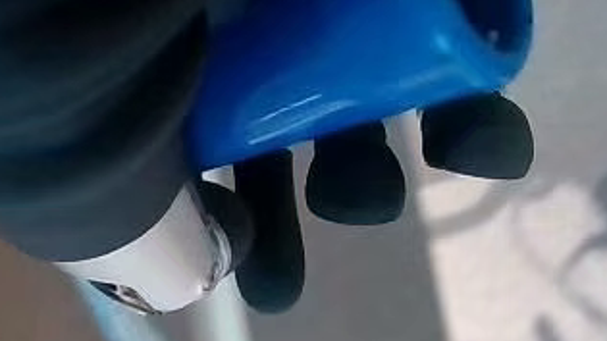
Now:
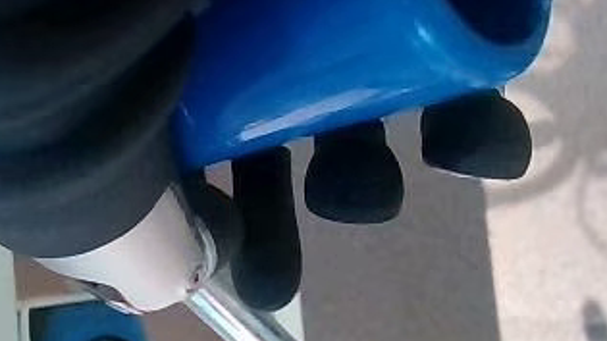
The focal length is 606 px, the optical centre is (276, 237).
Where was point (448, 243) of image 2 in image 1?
[393, 271]
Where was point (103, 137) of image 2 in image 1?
on the gripper
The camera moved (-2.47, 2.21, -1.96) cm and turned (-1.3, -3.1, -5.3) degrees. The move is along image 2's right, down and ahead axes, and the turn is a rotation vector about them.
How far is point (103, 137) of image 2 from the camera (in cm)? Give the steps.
Match in image 1: it moves with the camera, so can't triangulate
Depth ≈ 6.6 cm
